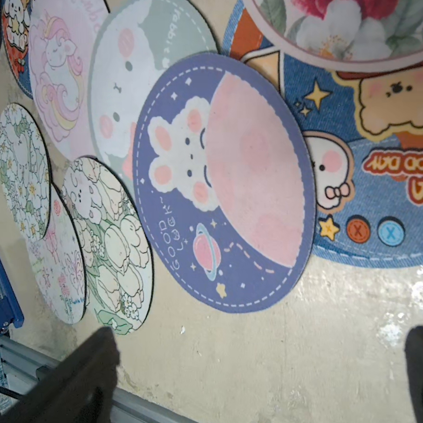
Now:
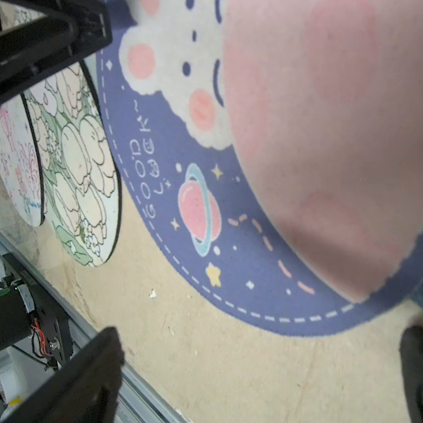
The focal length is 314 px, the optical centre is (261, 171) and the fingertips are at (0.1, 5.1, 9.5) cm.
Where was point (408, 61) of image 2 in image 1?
[279, 151]
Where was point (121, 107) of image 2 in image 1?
[152, 203]
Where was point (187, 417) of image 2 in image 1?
out of view
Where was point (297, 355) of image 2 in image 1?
[276, 319]
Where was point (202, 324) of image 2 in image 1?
[220, 333]
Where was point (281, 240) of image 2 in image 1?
[252, 249]
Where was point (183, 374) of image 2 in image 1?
[212, 386]
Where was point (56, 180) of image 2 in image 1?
[98, 272]
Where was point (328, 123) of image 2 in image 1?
[258, 182]
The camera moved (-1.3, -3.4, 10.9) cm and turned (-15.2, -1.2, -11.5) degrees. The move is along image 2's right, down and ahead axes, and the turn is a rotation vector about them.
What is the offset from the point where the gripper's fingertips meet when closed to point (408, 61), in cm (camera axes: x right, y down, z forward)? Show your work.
Match in image 1: (279, 151)
Lens distortion: small
With the camera's turn undone = (279, 151) rotated by (15.2, 1.2, 11.5) degrees = (299, 69)
Shift in x = 299 - 408 = -109 px
Pixels from centre = 299 - 261 = 38 px
Depth = (focal length * move right - pixels from centre * move ahead) / shift = (314 * (-1.3) - 38 * 10.9) / (-109) = (-408.2 - 414.2) / (-109) = -822.4 / (-109) = 7.5 cm
Right of the camera = (x - centre x) * depth / focal length = (408 - 261) * 7.5 / 314 = 3.5 cm
Down from the camera = (y - centre y) * depth / focal length = (61 - 171) * 7.5 / 314 = -2.6 cm
Offset = (right, down, depth) - fingertips = (3.5, -2.6, 7.5) - (0.1, 5.1, 9.5) = (3.4, -7.7, -2.0) cm
Is that point where the fingertips would close? no
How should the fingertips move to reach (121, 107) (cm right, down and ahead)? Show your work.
Match in image 1: (152, 203)
Lens distortion: small
With the camera's turn undone = (152, 203) rotated by (15.2, 1.2, 11.5) degrees = (162, 98)
Shift in x = 162 - 121 = 41 px
Pixels from centre = 162 - 261 = -99 px
Depth = (focal length * move right - pixels from centre * move ahead) / shift = (314 * (-1.3) - (-99) * 10.9) / 41 = (-408.2 - (-1079.1)) / 41 = 670.9 / 41 = 16.4 cm
Right of the camera: about -7.3 cm
Down from the camera: about -3.1 cm
Offset = (right, down, depth) - fingertips = (-7.3, -3.1, 16.4) - (0.1, 5.1, 9.5) = (-7.4, -8.2, 6.9) cm
Is that point where the fingertips would close? no
